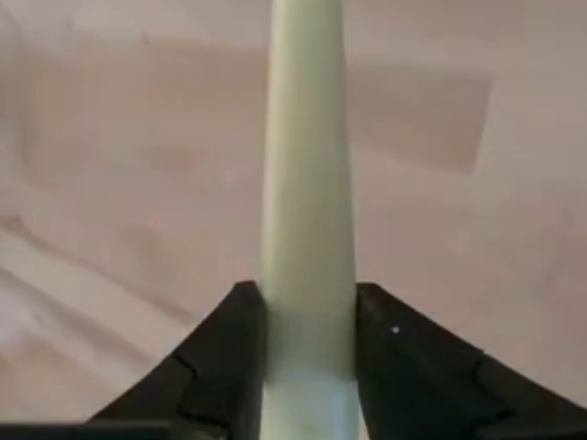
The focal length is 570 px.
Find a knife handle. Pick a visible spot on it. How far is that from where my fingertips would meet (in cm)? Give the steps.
Where the fingertips would meet: pixel (303, 306), depth ≈ 10.9 cm
Knife handle: pixel (310, 400), depth ≈ 10.0 cm
Forward = object depth - fingertip depth = 10.0 - 10.9 = -0.9 cm
Right of the fingertips ≈ 0.0 cm
Down from the fingertips ≈ 1.5 cm
Distance = sqrt(forward^2 + right^2 + down^2) = sqrt((-0.9)^2 + 0.0^2 + 1.5^2) = 1.7 cm
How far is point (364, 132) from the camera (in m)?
0.319
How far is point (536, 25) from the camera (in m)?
0.261
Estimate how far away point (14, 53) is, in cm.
54.3
